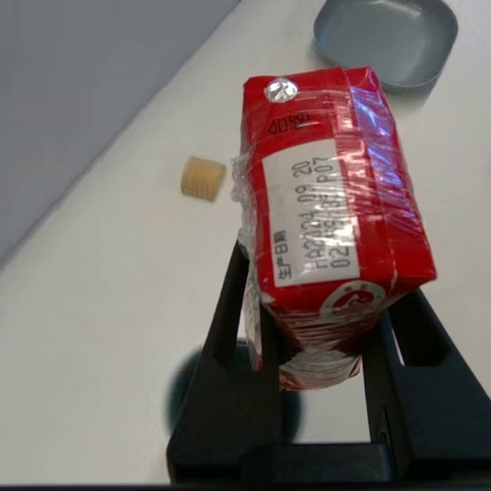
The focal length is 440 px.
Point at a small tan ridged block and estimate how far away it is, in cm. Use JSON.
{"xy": [203, 171], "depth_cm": 38.2}
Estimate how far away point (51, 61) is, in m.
0.298
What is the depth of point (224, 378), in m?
0.076
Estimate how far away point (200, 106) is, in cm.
42.8
